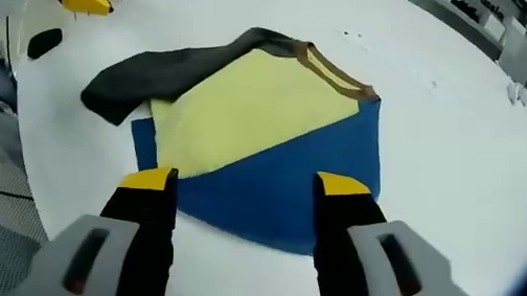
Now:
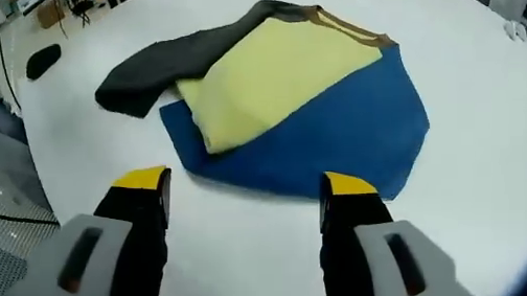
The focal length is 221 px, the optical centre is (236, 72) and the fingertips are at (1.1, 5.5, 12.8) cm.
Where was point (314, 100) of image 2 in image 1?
[275, 148]
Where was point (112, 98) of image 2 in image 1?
[94, 102]
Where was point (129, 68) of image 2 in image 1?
[114, 74]
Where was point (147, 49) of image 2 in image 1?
[136, 57]
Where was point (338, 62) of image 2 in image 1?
[311, 110]
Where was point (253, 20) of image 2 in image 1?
[240, 48]
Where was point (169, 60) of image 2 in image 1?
[150, 75]
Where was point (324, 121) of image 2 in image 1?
[278, 170]
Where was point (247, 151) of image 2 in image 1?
[192, 184]
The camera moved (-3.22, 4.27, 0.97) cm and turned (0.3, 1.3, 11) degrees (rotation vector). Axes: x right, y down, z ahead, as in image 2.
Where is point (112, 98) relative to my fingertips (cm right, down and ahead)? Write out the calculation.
In image 1: (94, 102)
Lens distortion: too large to triangulate
Estimated depth ≈ 23.4 cm
Right of the camera ≈ -15.0 cm
Down from the camera ≈ 3.2 cm
From the fingertips = (right, down, depth) − fingertips = (-15.0, 3.2, 23.4) − (1.1, 5.5, 12.8) = (-16.1, -2.3, 10.6) cm
Between the fingers? no
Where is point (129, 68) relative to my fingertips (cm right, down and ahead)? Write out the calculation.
In image 1: (114, 74)
Lens distortion: too large to triangulate
Estimated depth ≈ 26.8 cm
Right of the camera ≈ -14.3 cm
Down from the camera ≈ -0.5 cm
From the fingertips = (right, down, depth) − fingertips = (-14.3, -0.5, 26.8) − (1.1, 5.5, 12.8) = (-15.4, -6.0, 14.0) cm
Between the fingers? no
